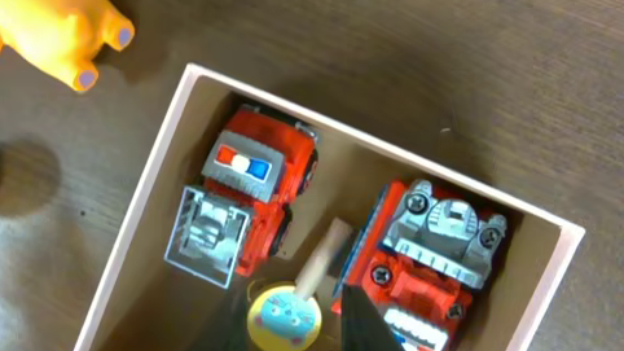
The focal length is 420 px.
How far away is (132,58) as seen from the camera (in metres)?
0.30

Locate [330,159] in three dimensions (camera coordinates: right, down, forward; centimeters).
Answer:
(1.2, -1.1, 28.9)

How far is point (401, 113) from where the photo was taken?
28.6cm

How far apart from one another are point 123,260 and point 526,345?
18.8cm

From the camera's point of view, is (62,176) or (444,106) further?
(62,176)

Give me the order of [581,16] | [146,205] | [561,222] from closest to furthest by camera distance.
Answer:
[561,222] → [146,205] → [581,16]

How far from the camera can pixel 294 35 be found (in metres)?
0.29

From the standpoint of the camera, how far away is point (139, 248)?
8.60 inches

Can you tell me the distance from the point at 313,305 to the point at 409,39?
0.615 ft

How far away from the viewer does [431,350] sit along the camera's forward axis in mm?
205

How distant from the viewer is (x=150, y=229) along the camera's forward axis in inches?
8.76

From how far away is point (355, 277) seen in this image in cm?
25.7

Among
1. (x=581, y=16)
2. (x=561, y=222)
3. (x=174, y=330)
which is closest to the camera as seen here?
(x=561, y=222)

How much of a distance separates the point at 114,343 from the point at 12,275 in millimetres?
148

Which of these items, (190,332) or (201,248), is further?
(190,332)

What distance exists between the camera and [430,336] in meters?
0.21

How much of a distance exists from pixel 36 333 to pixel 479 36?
39.3 cm

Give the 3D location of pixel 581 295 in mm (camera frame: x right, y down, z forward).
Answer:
(170, 76, 280)

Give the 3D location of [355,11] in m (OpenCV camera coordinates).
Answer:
(0.029, -0.113, 0.285)

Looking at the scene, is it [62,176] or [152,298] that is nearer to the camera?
[152,298]

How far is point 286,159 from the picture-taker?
24.1cm

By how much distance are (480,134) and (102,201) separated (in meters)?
0.27

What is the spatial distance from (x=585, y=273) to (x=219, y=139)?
24.3 cm
